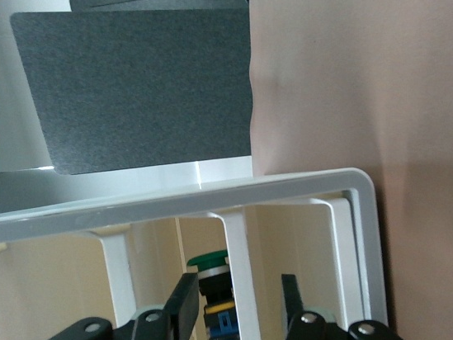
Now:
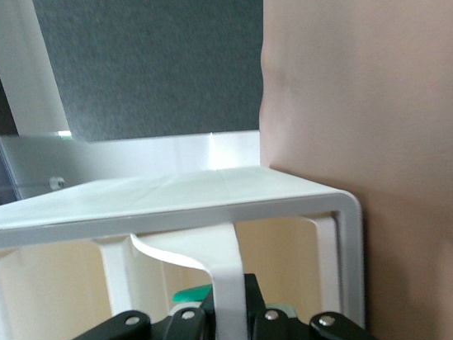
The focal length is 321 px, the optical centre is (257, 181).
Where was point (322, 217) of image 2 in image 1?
[335, 198]
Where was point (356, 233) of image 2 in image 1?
[372, 213]
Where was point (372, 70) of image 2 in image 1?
[377, 43]
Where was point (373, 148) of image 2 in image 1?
[383, 121]
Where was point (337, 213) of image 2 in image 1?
[349, 193]
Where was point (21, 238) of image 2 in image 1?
[12, 229]
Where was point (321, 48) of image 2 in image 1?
[317, 40]
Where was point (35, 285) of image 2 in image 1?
[25, 291]
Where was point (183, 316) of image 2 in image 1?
on the gripper
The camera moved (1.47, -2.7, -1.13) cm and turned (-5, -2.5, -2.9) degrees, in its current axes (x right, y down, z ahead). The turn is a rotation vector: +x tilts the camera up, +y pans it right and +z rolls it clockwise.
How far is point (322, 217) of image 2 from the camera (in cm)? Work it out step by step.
Match in image 1: (335, 198)
Lens distortion: small
With the camera's turn undone = (335, 198) rotated by (5, 2.5, 2.9) degrees = (350, 174)
Shift in y = 174 − 217 = -43 px
Pixels from centre = 174 − 181 = -7 px
Depth = (focal length × move down − pixels from centre × move ahead) ÷ shift = (321 × (-2.7) − (-7) × (-1.13)) ÷ (-43) = (-866.7 − 7.91) ÷ (-43) = -874.61 ÷ (-43) = 20.3 cm
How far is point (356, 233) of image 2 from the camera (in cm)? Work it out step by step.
Match in image 1: (372, 213)
Lens distortion: small
With the camera's turn undone = (372, 213) rotated by (5, 2.5, 2.9) degrees = (386, 191)
Shift in y = 191 − 233 = -42 px
Pixels from centre = 191 − 181 = 10 px
Depth = (focal length × move down − pixels from centre × move ahead) ÷ shift = (321 × (-2.7) − 10 × (-1.13)) ÷ (-42) = (-866.7 − (-11.3)) ÷ (-42) = -855.4 ÷ (-42) = 20.4 cm
